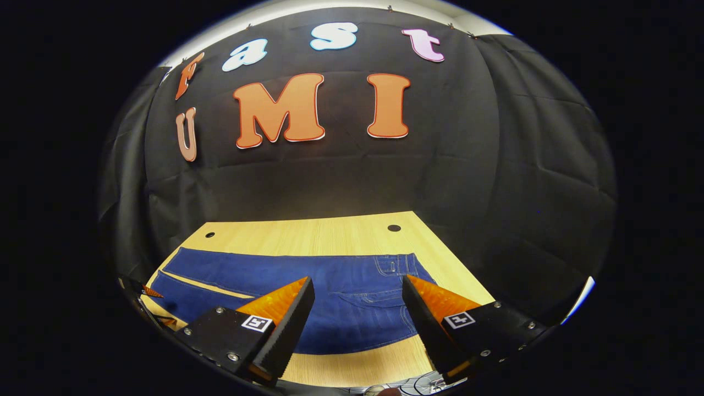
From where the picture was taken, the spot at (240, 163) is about 59.3 centimetres away.
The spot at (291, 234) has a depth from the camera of 66.4 centimetres.
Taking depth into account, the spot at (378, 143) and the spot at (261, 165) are 46.1 centimetres apart.
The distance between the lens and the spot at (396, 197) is 76.4 centimetres.
